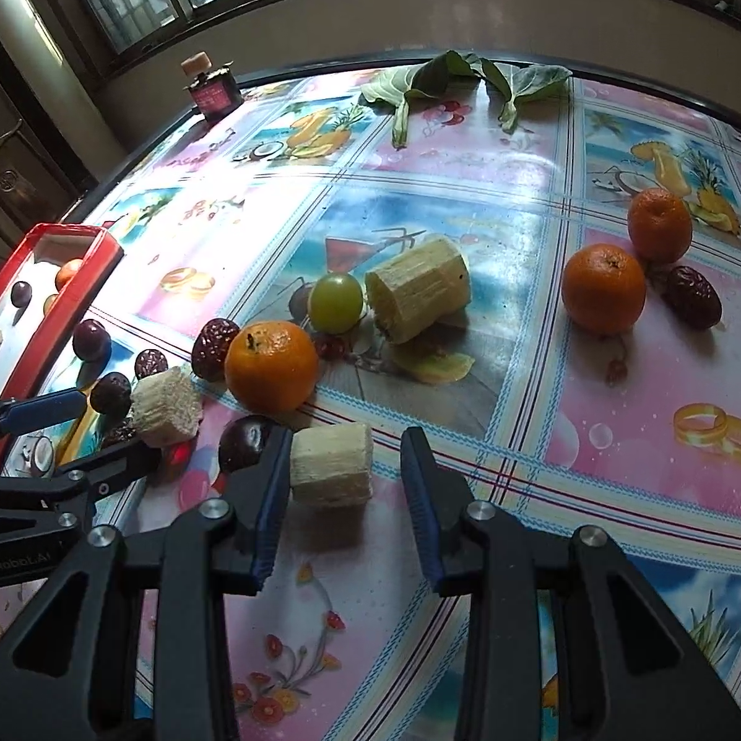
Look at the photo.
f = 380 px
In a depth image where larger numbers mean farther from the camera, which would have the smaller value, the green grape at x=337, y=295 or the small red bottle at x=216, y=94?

The green grape.

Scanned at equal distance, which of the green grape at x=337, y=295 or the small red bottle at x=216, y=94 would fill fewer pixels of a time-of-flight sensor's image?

The green grape.

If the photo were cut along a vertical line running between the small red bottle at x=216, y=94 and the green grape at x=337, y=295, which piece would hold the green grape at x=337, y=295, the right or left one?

Right.

